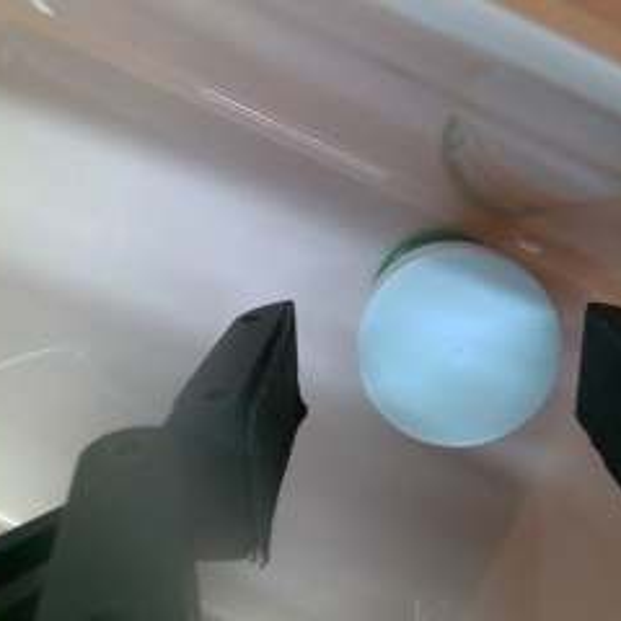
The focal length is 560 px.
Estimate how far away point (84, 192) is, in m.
0.16
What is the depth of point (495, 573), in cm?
17.9
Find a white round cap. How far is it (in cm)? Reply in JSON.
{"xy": [459, 345], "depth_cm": 11.0}
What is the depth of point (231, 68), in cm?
15.3
